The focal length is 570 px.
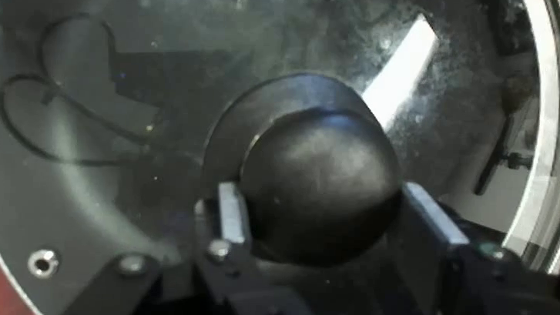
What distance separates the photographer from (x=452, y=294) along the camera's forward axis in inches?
5.35

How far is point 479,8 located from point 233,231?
0.139 metres

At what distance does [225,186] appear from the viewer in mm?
160

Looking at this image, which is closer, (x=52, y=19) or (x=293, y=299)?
(x=293, y=299)

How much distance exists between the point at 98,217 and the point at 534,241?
0.171 metres

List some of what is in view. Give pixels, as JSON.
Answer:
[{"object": "lid", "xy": [150, 34]}]

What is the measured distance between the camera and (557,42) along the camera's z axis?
22.5 centimetres

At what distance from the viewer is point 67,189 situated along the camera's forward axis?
0.193 metres

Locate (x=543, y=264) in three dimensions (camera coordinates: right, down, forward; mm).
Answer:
(104, 43, 240)

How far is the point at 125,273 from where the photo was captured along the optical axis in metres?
0.111

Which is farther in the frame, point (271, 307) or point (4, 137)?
point (4, 137)

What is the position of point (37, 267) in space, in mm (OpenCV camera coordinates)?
(-85, 39, 190)

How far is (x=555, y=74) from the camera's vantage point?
22.8 cm

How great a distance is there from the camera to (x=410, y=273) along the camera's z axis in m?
0.160

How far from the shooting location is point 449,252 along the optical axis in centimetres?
13.7

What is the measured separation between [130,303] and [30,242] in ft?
0.345

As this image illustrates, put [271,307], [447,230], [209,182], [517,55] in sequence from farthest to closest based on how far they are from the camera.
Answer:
[517,55] → [209,182] → [447,230] → [271,307]

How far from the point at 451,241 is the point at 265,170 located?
5.0 cm
